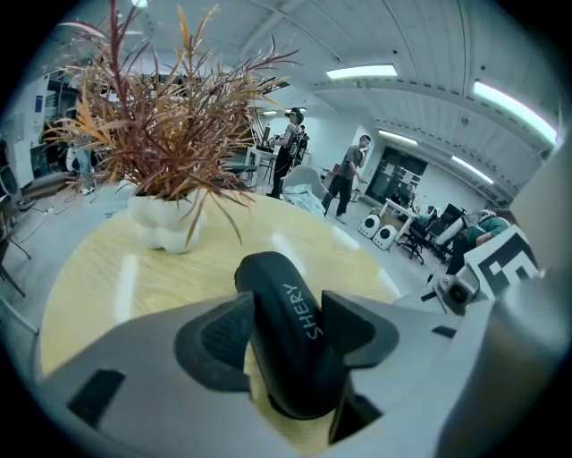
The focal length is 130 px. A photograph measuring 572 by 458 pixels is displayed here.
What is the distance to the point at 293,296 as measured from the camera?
0.097m

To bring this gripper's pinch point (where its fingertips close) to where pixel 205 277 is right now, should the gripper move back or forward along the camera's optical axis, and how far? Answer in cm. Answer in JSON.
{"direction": "forward", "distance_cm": 3.5}

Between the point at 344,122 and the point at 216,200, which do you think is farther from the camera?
the point at 344,122

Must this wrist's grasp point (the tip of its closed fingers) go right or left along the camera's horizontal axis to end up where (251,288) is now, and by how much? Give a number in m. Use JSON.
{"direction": "left", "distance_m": 0.038}

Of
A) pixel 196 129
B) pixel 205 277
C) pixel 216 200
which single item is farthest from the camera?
pixel 216 200

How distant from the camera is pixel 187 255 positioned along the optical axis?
0.159 m

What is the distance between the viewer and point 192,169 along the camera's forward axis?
0.117 metres

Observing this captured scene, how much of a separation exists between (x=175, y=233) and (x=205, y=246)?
0.053 meters

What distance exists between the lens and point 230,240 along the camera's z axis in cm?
21.4

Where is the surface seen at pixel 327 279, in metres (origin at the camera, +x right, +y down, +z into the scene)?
(0.066, 0.086, 0.207)

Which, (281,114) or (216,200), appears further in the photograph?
(281,114)

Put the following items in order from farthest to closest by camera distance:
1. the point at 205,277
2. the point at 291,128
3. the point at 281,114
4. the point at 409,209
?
the point at 281,114 > the point at 409,209 > the point at 291,128 > the point at 205,277

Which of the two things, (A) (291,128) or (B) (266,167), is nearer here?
(A) (291,128)

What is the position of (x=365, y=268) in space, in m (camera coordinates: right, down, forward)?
(0.169, 0.090, 0.258)

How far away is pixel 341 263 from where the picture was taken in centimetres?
25.3

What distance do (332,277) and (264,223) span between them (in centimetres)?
17.8

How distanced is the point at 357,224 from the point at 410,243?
143.5 centimetres

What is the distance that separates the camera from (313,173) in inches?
51.51

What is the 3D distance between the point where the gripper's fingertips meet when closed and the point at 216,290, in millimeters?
96

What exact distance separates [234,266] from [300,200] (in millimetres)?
1022

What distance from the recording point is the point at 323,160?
370.7 cm

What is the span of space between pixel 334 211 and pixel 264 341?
294.7cm

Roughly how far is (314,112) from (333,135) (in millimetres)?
1157

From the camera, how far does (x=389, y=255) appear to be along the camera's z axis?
1950 millimetres

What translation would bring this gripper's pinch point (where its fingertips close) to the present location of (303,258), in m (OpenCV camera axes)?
(0.021, 0.002, 0.126)

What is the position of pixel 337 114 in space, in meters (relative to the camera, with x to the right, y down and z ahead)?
(1.471, -3.323, 3.134)

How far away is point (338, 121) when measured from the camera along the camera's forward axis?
318.1 centimetres
